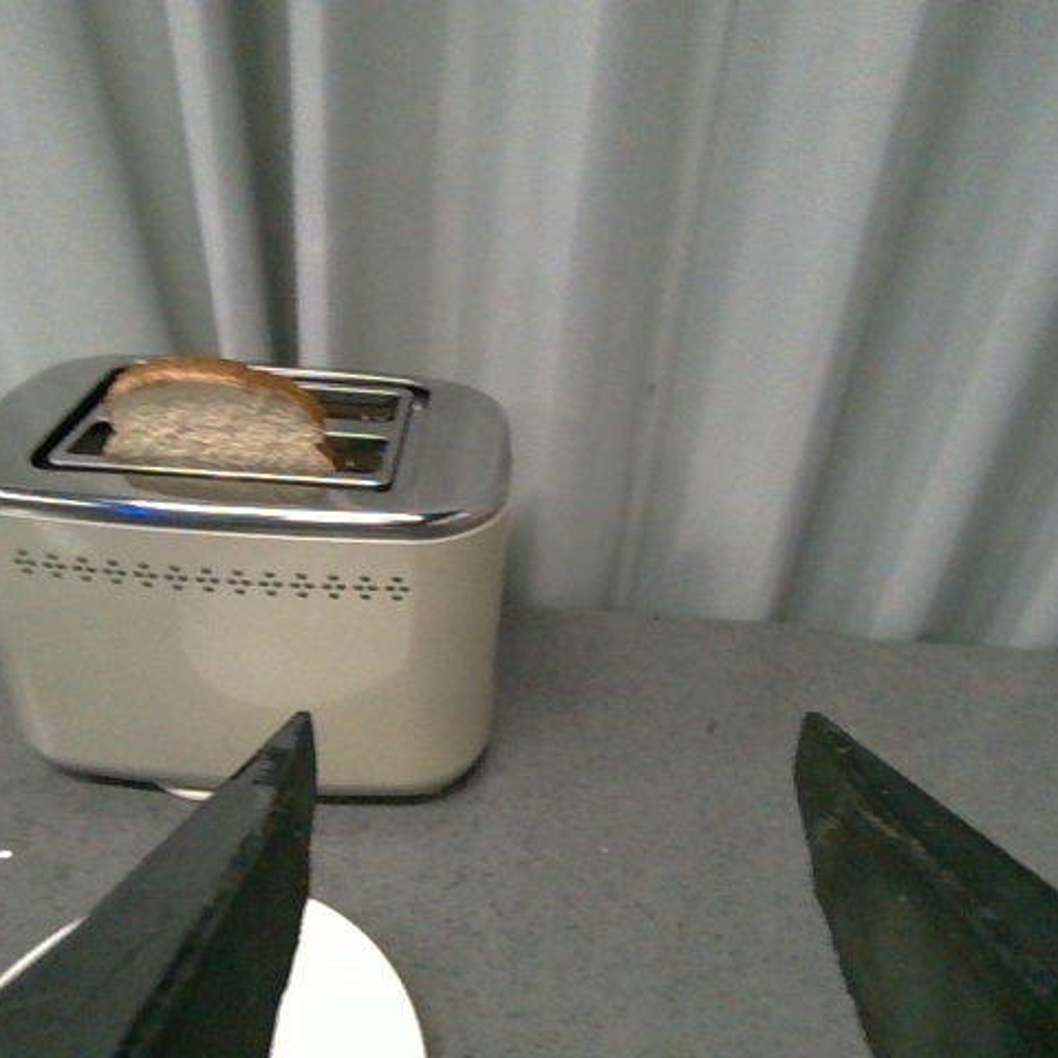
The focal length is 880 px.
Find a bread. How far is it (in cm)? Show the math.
Pixel: (214, 419)
Edge pixels: (106, 408), (324, 419)
Apparent size = sqrt((324 - 106)^2 + (419 - 408)^2) = 218 px
Actual size: about 9.6 cm
Distance from the camera = focal length * actual size / apparent size = 880 * 9.6 / 218 = 38.8 cm
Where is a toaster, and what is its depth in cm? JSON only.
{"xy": [236, 627], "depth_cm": 38.8}
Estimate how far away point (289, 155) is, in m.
0.507
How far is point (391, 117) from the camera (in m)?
0.499
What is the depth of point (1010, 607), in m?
0.633
